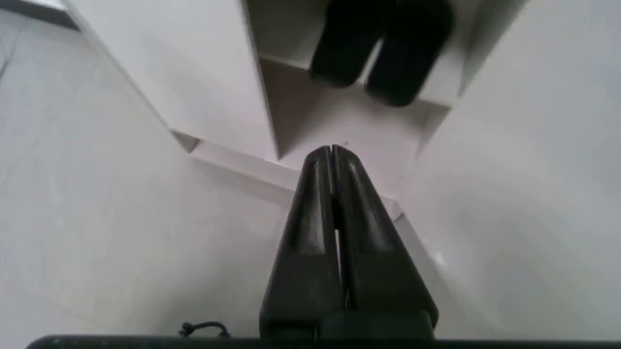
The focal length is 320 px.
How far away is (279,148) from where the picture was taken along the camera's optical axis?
64.3 cm

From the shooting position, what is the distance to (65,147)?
81.5 cm

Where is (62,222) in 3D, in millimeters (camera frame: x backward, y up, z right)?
(-723, -113, -566)

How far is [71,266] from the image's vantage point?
0.691 metres

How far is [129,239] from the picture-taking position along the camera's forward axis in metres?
0.700

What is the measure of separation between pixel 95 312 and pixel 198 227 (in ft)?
0.872

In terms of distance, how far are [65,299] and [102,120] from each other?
0.447 metres

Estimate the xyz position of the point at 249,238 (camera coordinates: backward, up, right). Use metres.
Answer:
(-0.688, -0.142, -0.128)

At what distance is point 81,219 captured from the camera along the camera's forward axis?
0.724m

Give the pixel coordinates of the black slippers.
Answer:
(406,58)

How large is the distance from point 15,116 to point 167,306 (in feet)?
2.331

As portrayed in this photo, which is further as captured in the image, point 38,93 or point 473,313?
point 38,93

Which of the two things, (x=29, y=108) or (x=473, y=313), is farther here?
(x=29, y=108)

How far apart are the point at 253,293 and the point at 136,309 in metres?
0.246

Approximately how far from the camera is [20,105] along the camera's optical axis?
883 mm

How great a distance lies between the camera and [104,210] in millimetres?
731

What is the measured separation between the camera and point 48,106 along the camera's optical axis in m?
0.873
